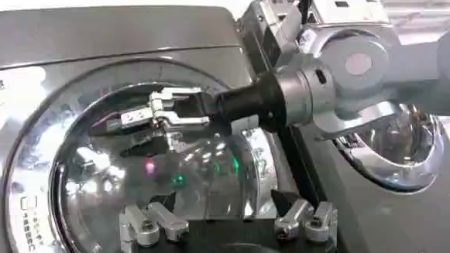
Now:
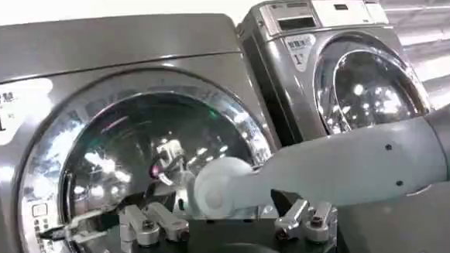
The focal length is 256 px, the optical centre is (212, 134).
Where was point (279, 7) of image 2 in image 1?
[280, 2]
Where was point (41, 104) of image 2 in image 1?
[33, 93]
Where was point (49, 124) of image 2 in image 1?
[40, 114]
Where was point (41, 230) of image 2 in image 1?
[30, 223]
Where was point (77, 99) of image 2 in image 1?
[71, 89]
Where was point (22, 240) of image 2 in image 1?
[10, 237]
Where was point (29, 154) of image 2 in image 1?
[18, 144]
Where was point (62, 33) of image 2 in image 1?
[56, 22]
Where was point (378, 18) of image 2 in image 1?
[379, 17]
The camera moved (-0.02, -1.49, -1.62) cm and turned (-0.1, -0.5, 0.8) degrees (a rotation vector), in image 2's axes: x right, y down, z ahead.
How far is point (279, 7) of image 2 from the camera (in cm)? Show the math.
In image 1: (280, 2)
Lens distortion: small
With the camera's turn undone = (280, 2) rotated by (0.1, 0.5, -0.8) degrees = (281, 0)
Parallax in y = 0 − 7 = -7 px, too small to triangulate
Estimated depth ≈ 87.7 cm
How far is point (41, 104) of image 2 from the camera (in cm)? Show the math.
In image 1: (33, 93)
Lens distortion: small
With the camera's turn undone = (33, 93) rotated by (0.1, 0.5, -0.8) degrees = (36, 95)
Parallax in y = 95 − 104 = -9 px, too small to triangulate
Estimated depth ≈ 51.8 cm
